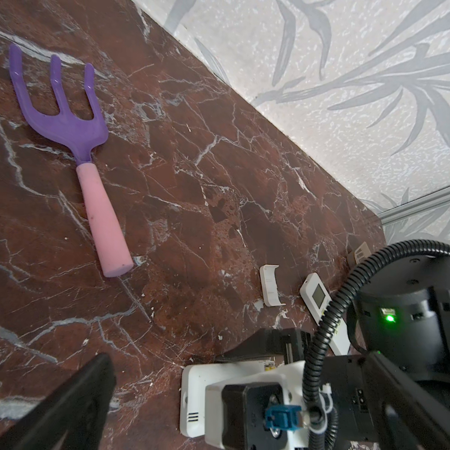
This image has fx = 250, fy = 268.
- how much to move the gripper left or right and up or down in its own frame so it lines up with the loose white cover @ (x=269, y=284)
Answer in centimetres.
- You'd move 4.9 cm right and 15.1 cm down.
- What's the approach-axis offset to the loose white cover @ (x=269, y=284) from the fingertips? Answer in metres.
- About 0.230 m along the axis.
